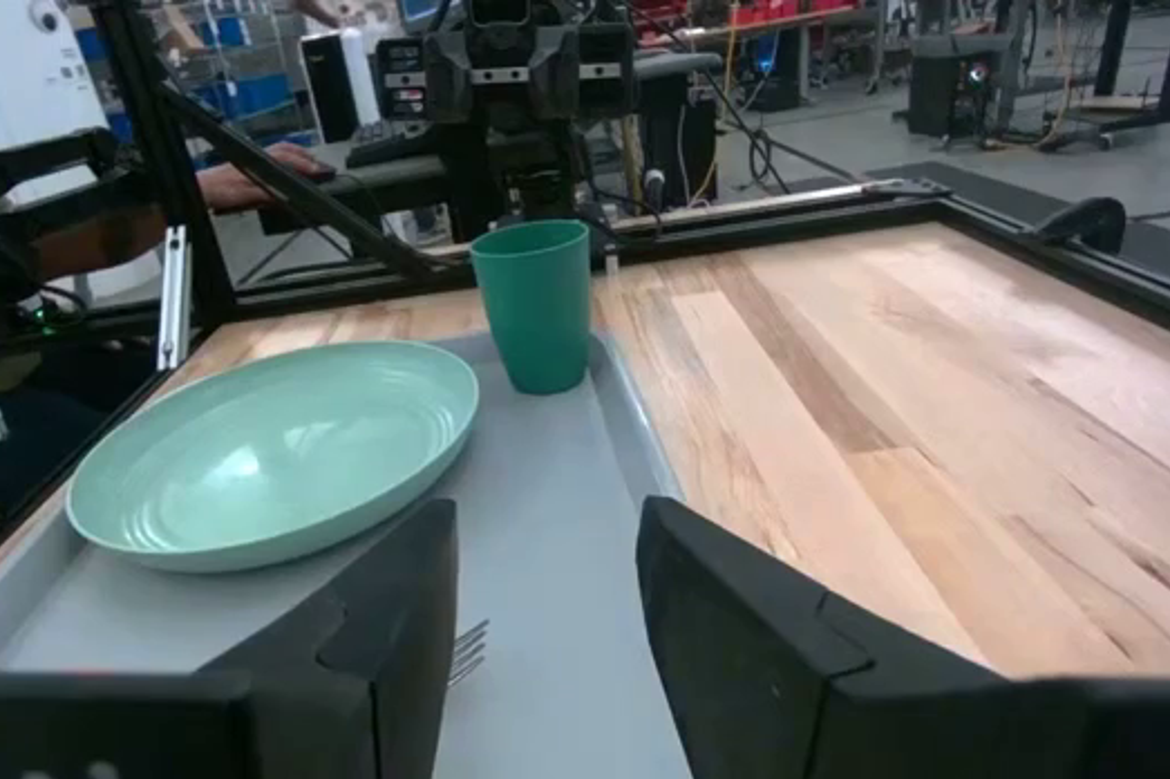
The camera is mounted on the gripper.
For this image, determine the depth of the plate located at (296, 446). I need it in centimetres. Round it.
49 cm.
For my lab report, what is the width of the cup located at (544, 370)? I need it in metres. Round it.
0.07 m.
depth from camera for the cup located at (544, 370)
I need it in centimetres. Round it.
50 cm.
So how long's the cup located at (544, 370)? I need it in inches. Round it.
5 in.
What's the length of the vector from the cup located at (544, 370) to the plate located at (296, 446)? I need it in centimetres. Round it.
18 cm.
